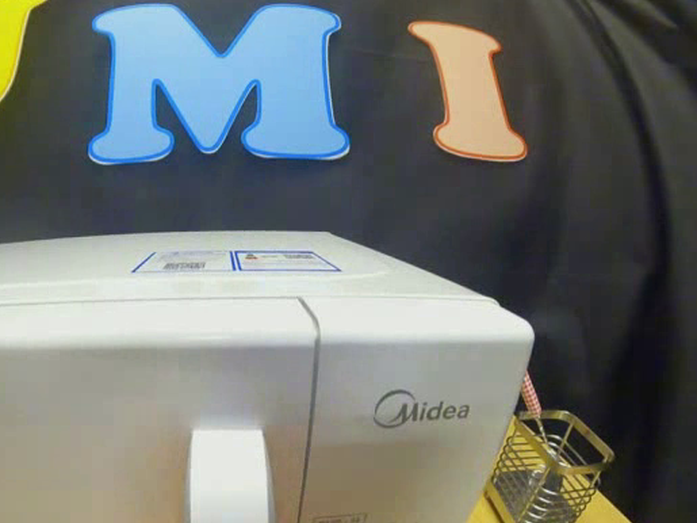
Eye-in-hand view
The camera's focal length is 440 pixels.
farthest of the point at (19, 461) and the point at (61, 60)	The point at (61, 60).
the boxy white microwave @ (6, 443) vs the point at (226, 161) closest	The boxy white microwave @ (6, 443).
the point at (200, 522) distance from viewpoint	8.2cm.
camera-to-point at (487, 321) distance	13.4cm.
